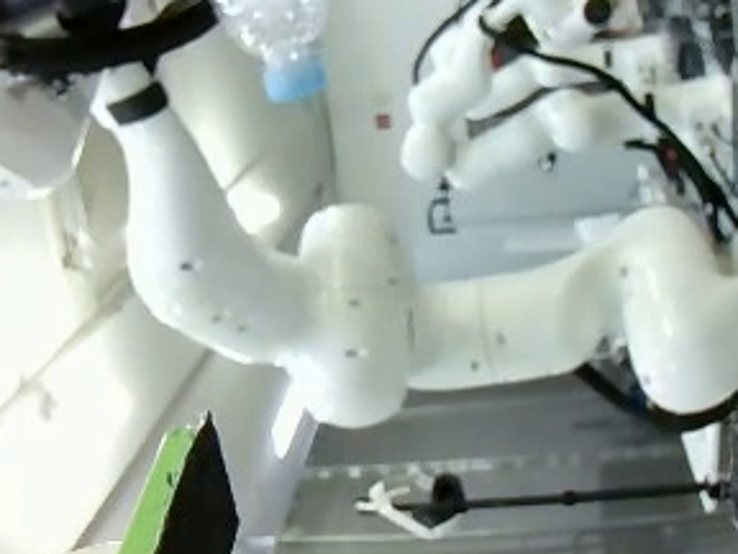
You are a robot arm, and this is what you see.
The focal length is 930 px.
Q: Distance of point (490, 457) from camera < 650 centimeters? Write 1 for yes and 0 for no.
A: 1
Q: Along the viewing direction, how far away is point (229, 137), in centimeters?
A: around 430.5 centimeters
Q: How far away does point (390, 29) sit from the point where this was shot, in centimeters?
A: around 617.1 centimeters
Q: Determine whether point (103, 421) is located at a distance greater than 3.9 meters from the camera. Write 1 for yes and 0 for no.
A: 0
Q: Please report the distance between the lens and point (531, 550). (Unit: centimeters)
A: around 399.5 centimeters
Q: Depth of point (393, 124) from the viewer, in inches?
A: around 248.1 inches
